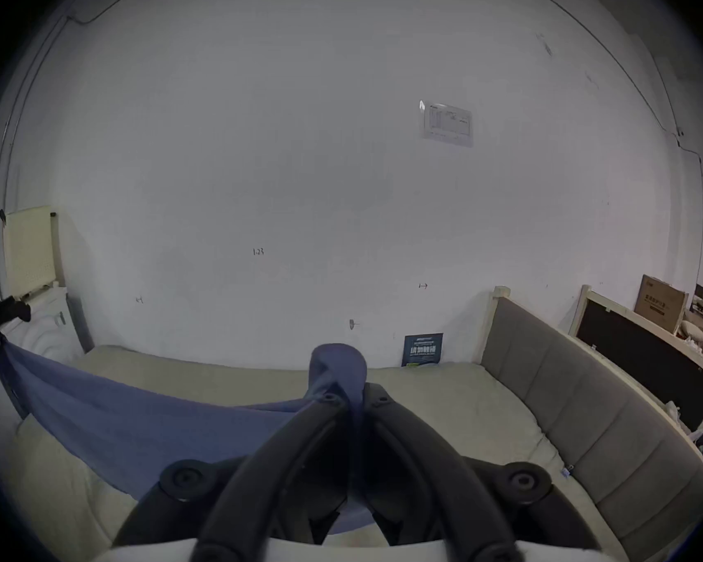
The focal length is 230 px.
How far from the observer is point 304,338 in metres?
0.879

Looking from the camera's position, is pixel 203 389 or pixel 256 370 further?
pixel 256 370

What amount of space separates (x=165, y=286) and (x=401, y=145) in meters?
1.068

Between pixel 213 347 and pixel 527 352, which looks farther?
pixel 213 347

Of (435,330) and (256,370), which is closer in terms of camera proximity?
(256,370)

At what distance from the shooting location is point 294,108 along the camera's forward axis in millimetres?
655

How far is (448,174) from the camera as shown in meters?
0.759

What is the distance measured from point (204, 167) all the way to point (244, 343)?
2.290 feet

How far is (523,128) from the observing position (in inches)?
27.87

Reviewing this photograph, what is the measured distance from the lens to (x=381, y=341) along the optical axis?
2.992 feet

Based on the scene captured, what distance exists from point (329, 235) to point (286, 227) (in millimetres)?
150

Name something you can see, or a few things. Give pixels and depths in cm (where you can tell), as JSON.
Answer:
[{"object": "pale bed", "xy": [436, 399], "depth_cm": 69.7}, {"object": "padded headboard", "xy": [584, 433]}]

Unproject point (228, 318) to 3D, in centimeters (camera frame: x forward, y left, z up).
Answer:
(83.4, 48.2, -14.3)

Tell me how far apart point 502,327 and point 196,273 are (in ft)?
3.946

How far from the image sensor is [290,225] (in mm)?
768

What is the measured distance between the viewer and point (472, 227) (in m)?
0.816

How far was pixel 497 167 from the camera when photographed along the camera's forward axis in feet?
2.486

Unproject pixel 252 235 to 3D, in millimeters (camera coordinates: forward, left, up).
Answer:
(764, 347, 160)
